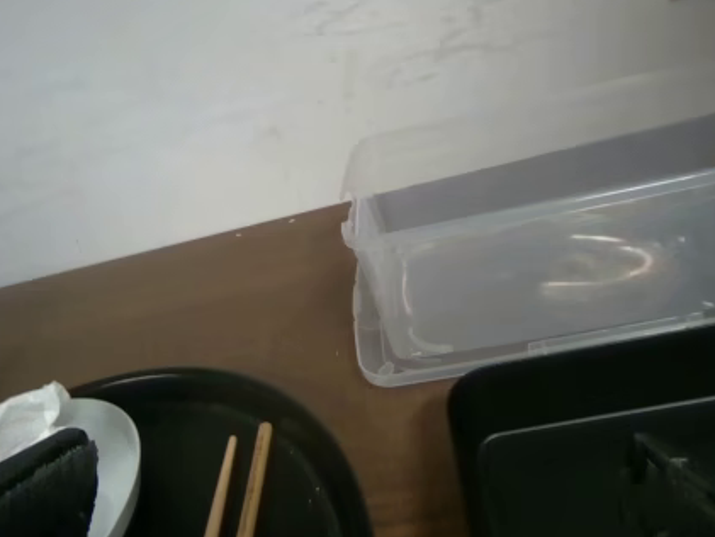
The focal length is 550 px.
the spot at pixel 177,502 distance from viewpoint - 31 cm
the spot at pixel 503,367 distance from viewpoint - 28 cm
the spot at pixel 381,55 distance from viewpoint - 55 cm
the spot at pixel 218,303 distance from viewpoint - 50 cm
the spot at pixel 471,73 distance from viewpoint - 56 cm
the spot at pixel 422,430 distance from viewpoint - 32 cm
